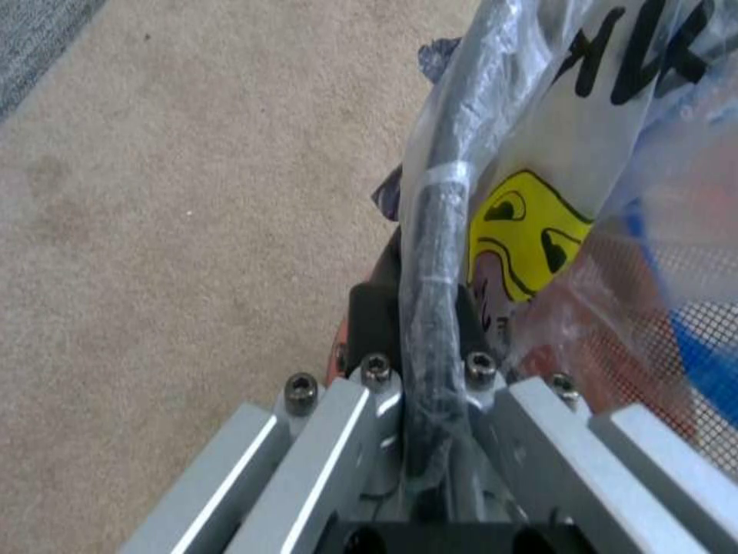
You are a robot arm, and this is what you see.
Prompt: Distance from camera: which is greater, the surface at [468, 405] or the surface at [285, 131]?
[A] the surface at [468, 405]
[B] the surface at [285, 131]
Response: [B] the surface at [285, 131]

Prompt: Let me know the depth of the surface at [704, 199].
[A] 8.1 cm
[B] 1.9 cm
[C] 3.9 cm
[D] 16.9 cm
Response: [D] 16.9 cm

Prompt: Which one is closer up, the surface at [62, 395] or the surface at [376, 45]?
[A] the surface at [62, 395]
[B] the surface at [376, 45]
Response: [A] the surface at [62, 395]

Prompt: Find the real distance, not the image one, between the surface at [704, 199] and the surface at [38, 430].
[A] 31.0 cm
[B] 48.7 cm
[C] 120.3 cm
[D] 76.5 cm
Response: [B] 48.7 cm

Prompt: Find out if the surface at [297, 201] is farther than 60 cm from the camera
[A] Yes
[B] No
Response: [B] No

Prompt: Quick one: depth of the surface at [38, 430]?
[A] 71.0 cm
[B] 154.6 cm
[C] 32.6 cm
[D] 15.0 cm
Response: [C] 32.6 cm

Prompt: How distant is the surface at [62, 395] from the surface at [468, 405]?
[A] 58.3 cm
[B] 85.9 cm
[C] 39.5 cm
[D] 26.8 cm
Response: [C] 39.5 cm

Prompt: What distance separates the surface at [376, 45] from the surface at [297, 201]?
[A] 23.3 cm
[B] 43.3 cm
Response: [A] 23.3 cm

